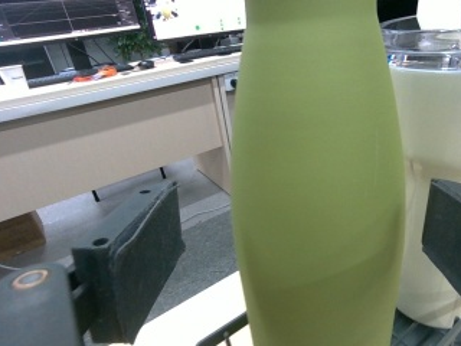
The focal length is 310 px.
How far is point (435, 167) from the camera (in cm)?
16.3
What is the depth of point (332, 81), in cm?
9.1
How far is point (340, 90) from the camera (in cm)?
9.2
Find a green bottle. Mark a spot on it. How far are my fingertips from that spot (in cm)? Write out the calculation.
Where the fingertips would meet: at (304, 194), depth ≈ 11.4 cm
Green bottle: at (319, 186), depth ≈ 9.6 cm
Ahead = object depth − fingertip depth = 9.6 − 11.4 = -1.8 cm
Right of the fingertips ≈ 0.3 cm
Down from the fingertips ≈ -0.3 cm
Straight-line distance = √(ahead² + right² + down²) = √((-1.8)² + 0.3² + (-0.3)²) = 1.8 cm
